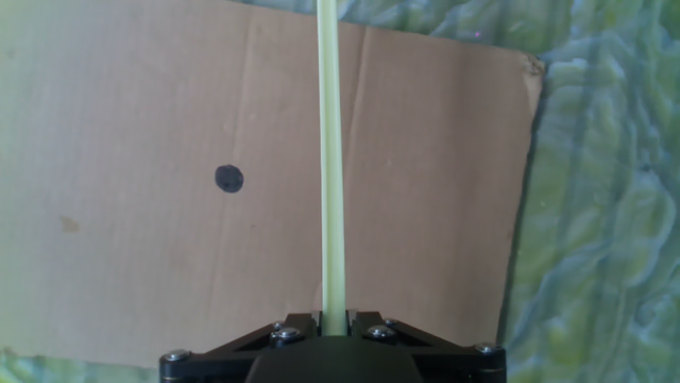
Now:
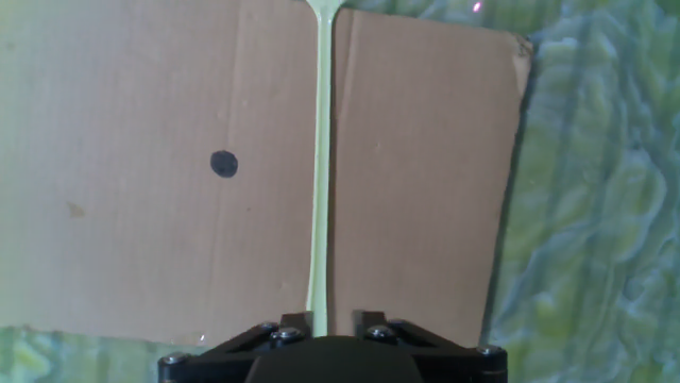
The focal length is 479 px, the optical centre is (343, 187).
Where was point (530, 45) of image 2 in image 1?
[542, 64]
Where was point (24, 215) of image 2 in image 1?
[13, 229]
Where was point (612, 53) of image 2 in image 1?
[620, 75]
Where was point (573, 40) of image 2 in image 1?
[582, 61]
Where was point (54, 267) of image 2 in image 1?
[42, 286]
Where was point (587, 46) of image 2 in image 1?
[596, 67]
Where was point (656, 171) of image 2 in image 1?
[665, 194]
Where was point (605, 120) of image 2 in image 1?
[614, 142]
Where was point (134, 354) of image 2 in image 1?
[124, 382]
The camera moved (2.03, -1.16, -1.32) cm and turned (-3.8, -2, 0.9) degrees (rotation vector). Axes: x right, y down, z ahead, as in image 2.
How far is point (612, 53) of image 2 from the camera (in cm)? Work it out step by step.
In image 1: (620, 75)
Lens distortion: small
With the camera's turn undone = (620, 75) rotated by (3.8, 2, -0.9) degrees = (646, 33)
Parallax in x = 646 - 612 = 34 px
Pixels from centre = 646 - 343 = 303 px
Depth = (focal length * move right - pixels from centre * move ahead) / parallax = (479 * 2.03 - 303 * (-1.32)) / 34 = (972.37 - (-399.96)) / 34 = 1372.33 / 34 = 40.4 cm
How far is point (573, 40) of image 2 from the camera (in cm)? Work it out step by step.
In image 1: (582, 61)
Lens distortion: small
With the camera's turn undone = (582, 61) rotated by (3.8, 2, -0.9) degrees = (606, 20)
Parallax in x = 606 - 573 = 33 px
Pixels from centre = 606 - 343 = 263 px
Depth = (focal length * move right - pixels from centre * move ahead) / parallax = (479 * 2.03 - 263 * (-1.32)) / 33 = (972.37 - (-347.16)) / 33 = 1319.53 / 33 = 40.0 cm
